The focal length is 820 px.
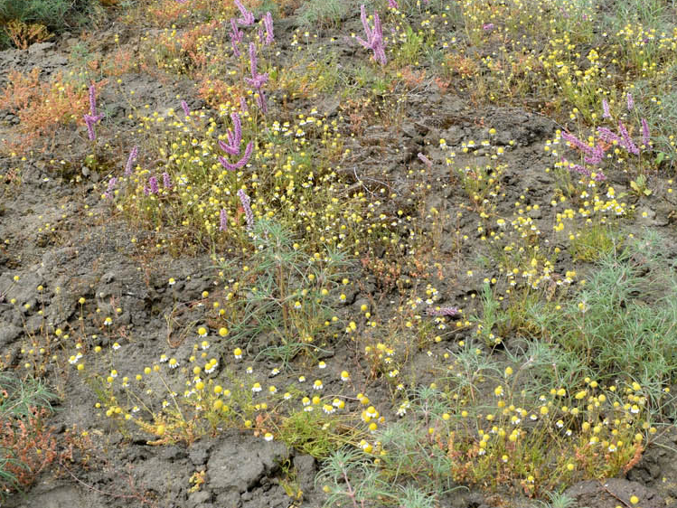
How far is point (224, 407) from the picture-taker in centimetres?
342

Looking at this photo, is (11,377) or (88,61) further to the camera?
(88,61)

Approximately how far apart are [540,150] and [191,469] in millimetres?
2878

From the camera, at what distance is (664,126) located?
496 centimetres

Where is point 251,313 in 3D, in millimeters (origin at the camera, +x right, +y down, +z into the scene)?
(-401, 272, 3989)

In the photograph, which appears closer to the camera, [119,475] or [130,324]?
[119,475]

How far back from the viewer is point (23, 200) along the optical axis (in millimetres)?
5096

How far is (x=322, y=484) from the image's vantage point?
121 inches

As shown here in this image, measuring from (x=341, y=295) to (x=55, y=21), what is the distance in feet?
14.6

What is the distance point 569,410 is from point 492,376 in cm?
41

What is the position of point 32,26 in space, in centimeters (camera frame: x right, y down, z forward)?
(-251, -188, 692)

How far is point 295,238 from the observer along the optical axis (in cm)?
448

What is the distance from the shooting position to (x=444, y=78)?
5725 mm

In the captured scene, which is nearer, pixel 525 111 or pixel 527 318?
pixel 527 318

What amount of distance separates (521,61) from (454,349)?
2791 millimetres

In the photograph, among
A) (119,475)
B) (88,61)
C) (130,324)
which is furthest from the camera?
(88,61)

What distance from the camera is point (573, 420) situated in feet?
10.6

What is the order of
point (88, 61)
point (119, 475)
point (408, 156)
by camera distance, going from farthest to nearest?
point (88, 61)
point (408, 156)
point (119, 475)

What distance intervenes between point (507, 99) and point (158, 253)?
256 cm

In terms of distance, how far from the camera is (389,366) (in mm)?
3579

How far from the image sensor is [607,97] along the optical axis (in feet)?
17.5

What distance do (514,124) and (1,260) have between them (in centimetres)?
311

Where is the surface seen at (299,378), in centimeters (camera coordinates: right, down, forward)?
(-16, 53, 366)
